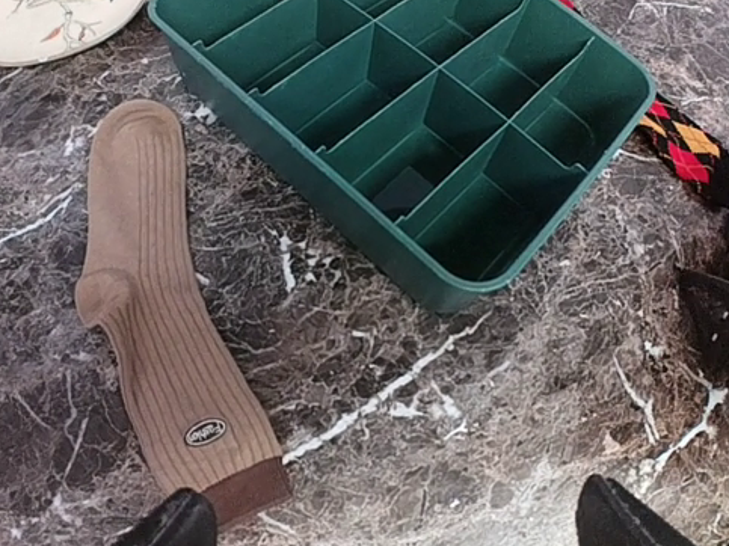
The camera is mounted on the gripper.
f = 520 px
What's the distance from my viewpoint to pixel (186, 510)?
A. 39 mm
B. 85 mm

B. 85 mm

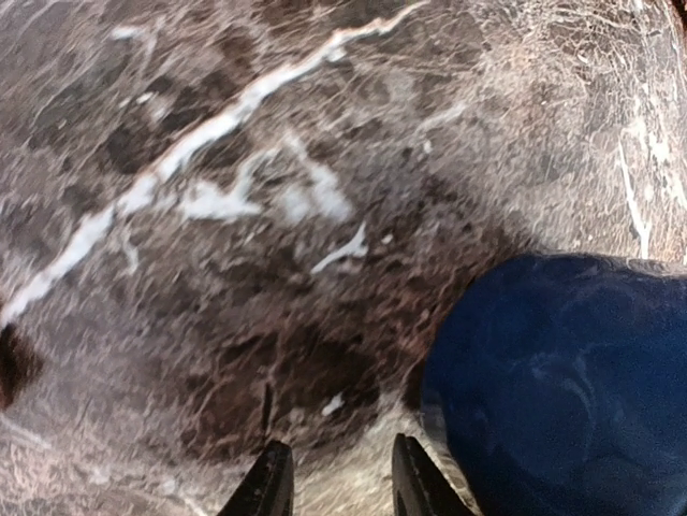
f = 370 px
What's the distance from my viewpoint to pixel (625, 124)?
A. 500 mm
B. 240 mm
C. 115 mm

C. 115 mm

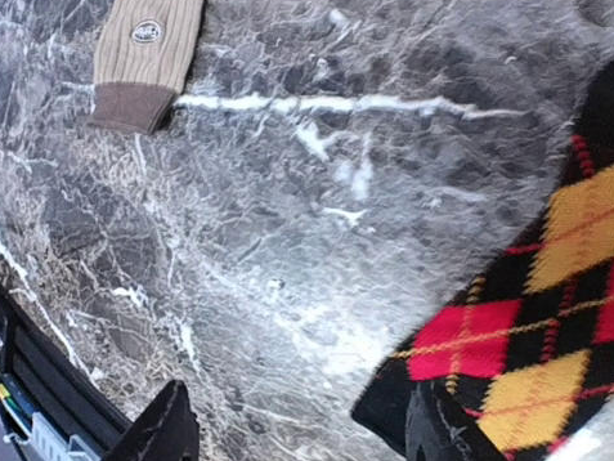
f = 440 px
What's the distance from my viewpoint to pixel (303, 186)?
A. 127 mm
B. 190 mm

B. 190 mm

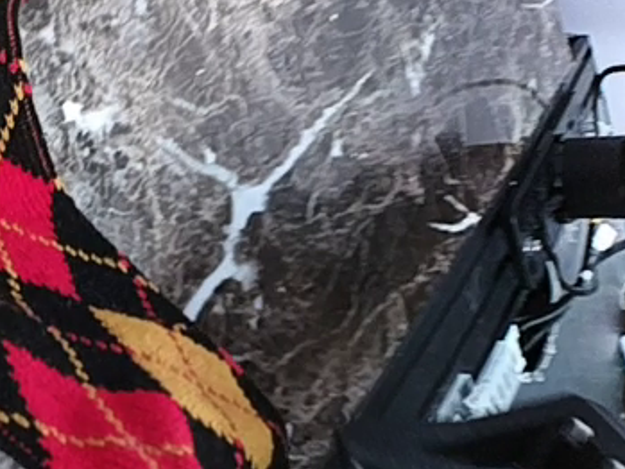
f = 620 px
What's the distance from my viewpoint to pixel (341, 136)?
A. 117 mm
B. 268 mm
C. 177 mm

B. 268 mm

